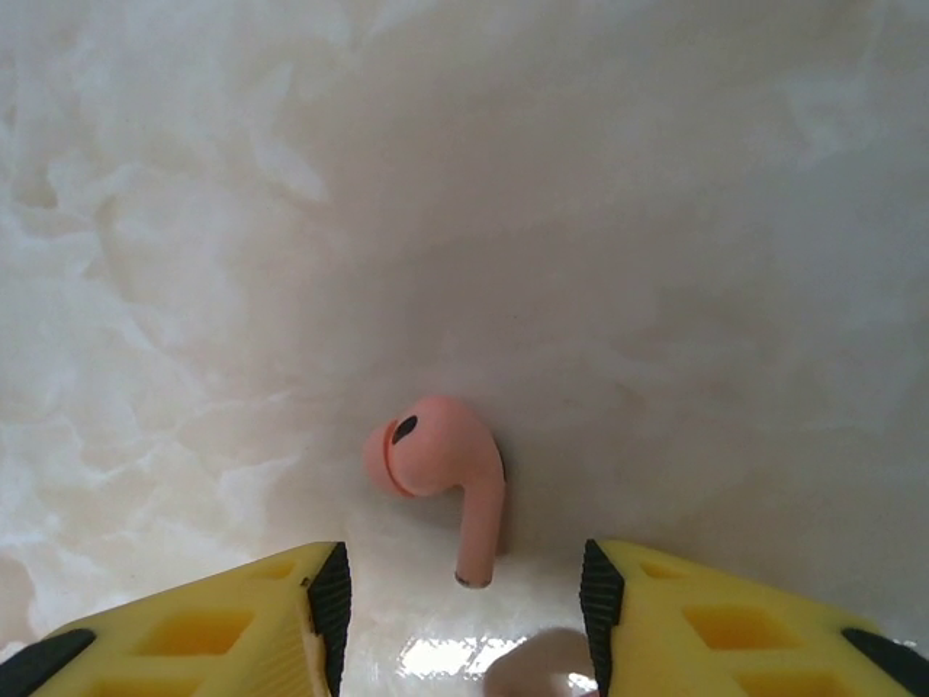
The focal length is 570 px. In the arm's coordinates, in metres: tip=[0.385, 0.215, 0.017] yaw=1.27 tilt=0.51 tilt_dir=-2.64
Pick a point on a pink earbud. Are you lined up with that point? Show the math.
Pink earbud: at (437, 446)
Going straight down, the gripper lands at: (468, 570)
Offset right in the image ≈ -0.002 m
Offset up in the image ≈ 0.022 m
Image right, in the arm's axes = (cos(yaw), sin(yaw)) = (cos(1.27), sin(1.27)) = (0.296, 0.955)
Image up, in the arm's axes = (-sin(yaw), cos(yaw)) = (-0.955, 0.296)
Move = offset right × image right + offset up × image up = -0.002 × (0.296, 0.955) + 0.022 × (-0.955, 0.296) = (-0.022, 0.005) m
New position = tip + move = (0.385, 0.215) + (-0.022, 0.005) = (0.363, 0.220) m
Length of the move = √((-0.022)² + 0.005²) = 0.023 m
Lined up (within 0.02 m)? 0.023 ≥ 0.02, so no
